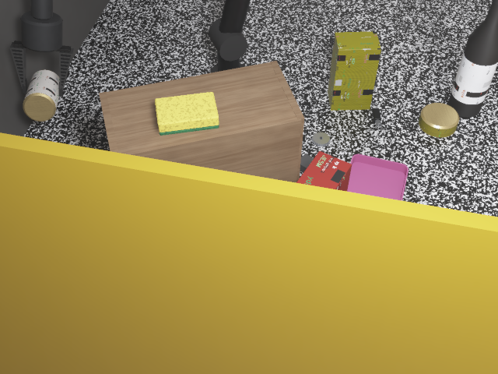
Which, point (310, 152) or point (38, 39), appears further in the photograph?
point (310, 152)

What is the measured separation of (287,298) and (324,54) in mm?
923

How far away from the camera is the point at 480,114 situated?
1478mm

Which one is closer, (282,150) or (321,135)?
(282,150)

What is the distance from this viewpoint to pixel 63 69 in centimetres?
133.0

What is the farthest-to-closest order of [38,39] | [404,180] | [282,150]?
1. [404,180]
2. [38,39]
3. [282,150]

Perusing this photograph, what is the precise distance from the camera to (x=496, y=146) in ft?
4.637

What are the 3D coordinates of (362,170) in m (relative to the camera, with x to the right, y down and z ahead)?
(0.242, -0.036, 1.364)

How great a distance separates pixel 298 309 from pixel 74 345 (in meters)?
0.479

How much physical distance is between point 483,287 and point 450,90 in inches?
35.27

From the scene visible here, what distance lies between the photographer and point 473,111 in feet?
4.786

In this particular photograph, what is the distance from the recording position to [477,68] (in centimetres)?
136.8

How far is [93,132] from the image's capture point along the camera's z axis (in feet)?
4.733

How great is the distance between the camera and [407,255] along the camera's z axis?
2.372 ft

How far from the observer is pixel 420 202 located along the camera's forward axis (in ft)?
4.300

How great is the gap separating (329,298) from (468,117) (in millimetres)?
818

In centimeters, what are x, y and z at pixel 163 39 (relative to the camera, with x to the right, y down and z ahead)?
(-22.3, -38.5, 166.5)
